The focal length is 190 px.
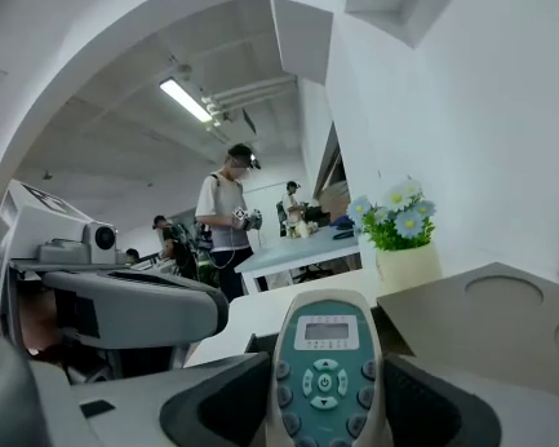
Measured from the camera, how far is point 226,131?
3.79 m

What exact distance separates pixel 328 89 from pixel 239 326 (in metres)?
0.89

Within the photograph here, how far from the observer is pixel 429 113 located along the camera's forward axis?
1.247 feet

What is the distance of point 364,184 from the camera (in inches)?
21.54

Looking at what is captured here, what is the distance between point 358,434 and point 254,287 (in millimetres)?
974

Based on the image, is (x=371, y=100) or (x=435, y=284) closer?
(x=435, y=284)

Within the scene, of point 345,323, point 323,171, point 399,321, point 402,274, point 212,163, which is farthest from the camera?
point 212,163

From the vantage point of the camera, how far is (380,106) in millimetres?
405

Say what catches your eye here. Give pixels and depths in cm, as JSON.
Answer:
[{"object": "remote", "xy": [324, 384], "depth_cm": 6.1}]

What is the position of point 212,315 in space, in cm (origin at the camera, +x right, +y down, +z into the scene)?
(-3.6, 4.6, 9.4)

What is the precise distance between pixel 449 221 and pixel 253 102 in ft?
10.68

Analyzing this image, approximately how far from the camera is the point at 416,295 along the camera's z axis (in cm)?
16.2

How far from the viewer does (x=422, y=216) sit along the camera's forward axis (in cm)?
20.2

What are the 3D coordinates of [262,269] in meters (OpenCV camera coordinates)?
(-0.087, 0.224, 0.960)

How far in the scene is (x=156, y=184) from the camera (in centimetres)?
572.0

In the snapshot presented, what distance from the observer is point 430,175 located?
0.39m

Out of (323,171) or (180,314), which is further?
(323,171)

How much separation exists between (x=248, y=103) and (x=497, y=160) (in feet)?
10.88
